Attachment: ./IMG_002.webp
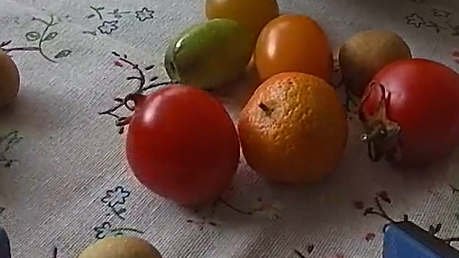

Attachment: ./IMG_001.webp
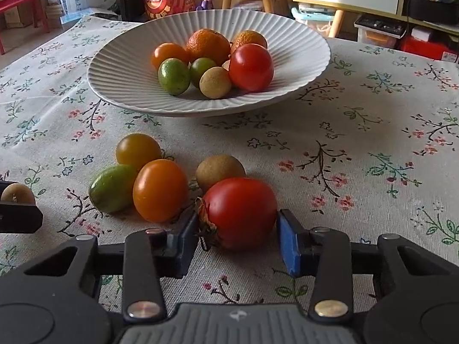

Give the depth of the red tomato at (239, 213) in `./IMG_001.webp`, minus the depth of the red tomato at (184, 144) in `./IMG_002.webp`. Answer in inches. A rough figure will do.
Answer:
-2 inches
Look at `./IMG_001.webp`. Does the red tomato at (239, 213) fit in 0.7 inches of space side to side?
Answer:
No
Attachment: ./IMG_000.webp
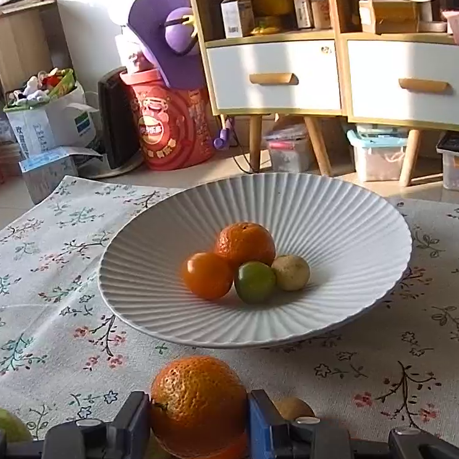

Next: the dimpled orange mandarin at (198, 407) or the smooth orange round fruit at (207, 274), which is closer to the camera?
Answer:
The dimpled orange mandarin
